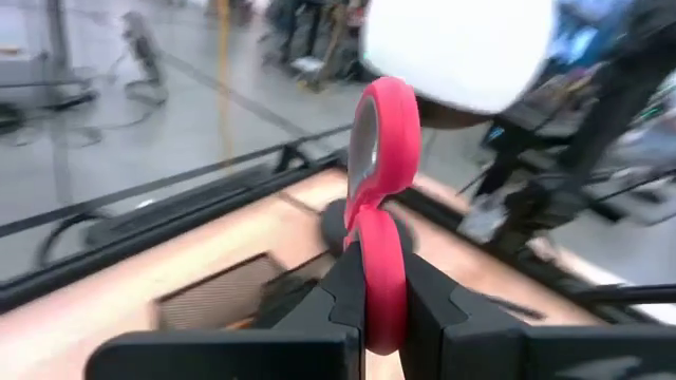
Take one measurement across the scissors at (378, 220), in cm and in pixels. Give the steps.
Actual span ≈ 6.6 cm
Endpoints: (368, 348), (390, 77)
Span in pixels = √((390 - 368)² + (348 - 77)²) = 272 px
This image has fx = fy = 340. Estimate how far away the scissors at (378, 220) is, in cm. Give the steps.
Distance from the camera = focal length × actual span / span in pixels = 340 × 6.6 / 272 = 8.2 cm
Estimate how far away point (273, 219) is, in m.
0.517
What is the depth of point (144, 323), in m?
0.327
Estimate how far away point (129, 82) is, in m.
2.962
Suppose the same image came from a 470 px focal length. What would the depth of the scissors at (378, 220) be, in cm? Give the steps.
Distance from the camera = focal length × actual span / span in pixels = 470 × 6.6 / 272 = 11.4 cm
